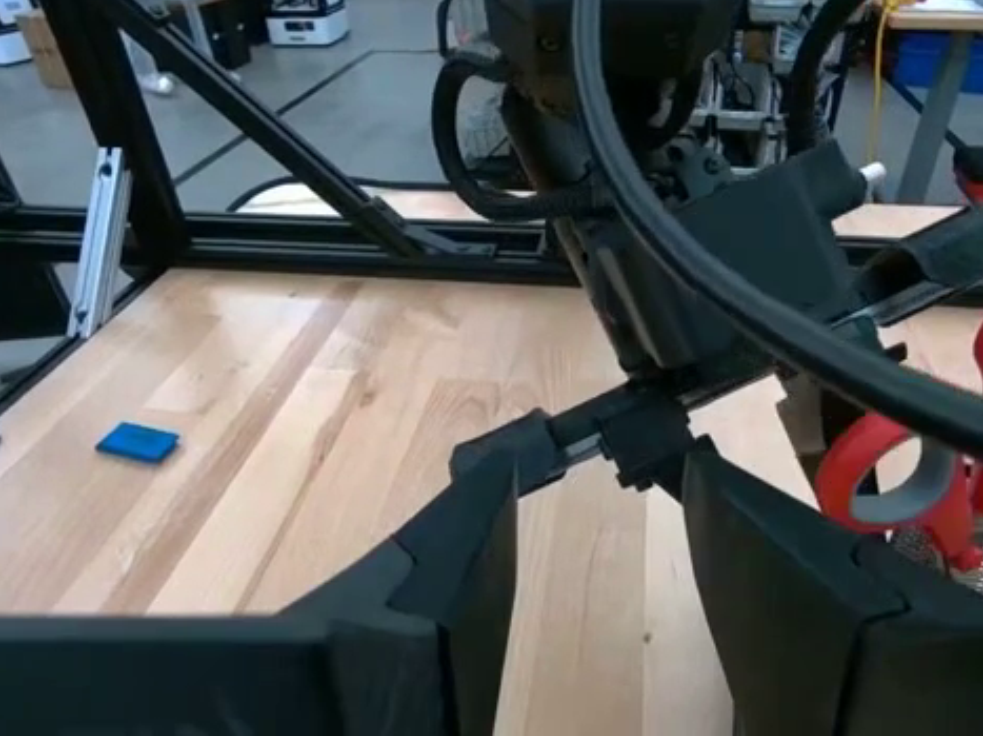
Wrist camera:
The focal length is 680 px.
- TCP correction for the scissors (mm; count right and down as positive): 96, 43
